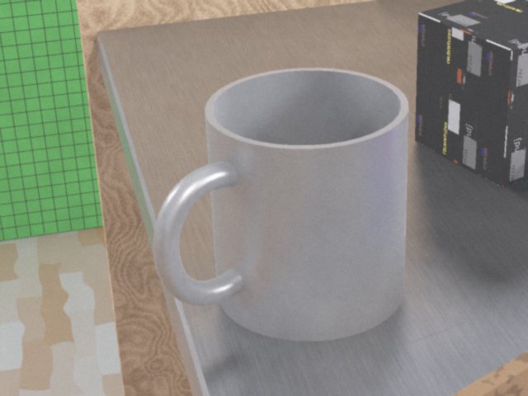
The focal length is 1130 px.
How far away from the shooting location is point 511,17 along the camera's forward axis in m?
0.567

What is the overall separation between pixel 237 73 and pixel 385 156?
29.8 cm

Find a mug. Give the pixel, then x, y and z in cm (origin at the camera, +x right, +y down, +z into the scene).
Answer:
(298, 205), at (1.3, 0.3, 42.5)

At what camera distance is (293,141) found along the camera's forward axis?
49.8 cm

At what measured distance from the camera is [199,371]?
44.1 cm

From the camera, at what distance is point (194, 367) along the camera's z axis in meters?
0.447

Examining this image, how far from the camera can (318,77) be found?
0.484 meters

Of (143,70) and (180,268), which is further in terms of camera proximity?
(143,70)

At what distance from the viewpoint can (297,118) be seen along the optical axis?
49.3 centimetres

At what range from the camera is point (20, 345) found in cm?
168.7

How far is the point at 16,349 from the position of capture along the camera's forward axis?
1.678 metres

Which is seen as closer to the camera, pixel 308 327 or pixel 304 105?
pixel 308 327

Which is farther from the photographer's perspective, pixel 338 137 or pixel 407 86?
pixel 407 86

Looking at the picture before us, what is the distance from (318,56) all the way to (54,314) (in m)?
1.118

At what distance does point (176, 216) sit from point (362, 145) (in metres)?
0.074

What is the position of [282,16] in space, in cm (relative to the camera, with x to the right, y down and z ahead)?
(1.3, -13.0, 80.7)

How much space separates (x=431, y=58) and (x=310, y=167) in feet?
0.616

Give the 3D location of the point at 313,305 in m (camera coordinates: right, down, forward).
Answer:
(0.019, 0.042, 0.446)
